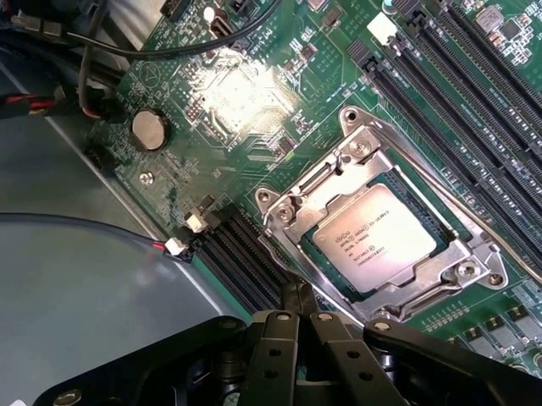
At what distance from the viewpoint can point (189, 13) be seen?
15.3cm

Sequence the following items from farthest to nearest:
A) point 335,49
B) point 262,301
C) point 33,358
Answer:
1. point 262,301
2. point 335,49
3. point 33,358

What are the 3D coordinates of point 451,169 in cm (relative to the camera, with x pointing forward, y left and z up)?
(13.2, -7.2, 1.5)

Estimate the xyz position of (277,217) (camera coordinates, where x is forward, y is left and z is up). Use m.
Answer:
(0.163, -0.003, -0.005)

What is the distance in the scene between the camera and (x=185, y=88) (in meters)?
0.17

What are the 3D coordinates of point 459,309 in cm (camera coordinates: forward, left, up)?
(15.2, -8.7, -4.7)

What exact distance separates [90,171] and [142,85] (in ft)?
0.19

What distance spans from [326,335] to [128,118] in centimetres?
15.1

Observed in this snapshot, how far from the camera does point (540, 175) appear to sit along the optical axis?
0.12m

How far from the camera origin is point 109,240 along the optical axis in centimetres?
16.8

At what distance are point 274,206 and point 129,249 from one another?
80 mm

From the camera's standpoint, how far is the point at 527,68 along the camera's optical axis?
4.67 inches

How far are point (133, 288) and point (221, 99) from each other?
0.10 m

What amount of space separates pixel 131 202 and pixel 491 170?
0.18 metres

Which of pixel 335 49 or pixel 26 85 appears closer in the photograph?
pixel 335 49

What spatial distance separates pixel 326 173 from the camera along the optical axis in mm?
147

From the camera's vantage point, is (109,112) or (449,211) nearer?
(449,211)

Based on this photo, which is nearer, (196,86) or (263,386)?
(263,386)

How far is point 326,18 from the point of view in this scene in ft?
0.44

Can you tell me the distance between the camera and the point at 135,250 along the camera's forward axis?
0.18 meters

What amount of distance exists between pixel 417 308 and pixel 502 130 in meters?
0.08

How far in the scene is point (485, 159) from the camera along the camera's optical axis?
0.414ft

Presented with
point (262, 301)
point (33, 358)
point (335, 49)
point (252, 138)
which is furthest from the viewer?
point (262, 301)
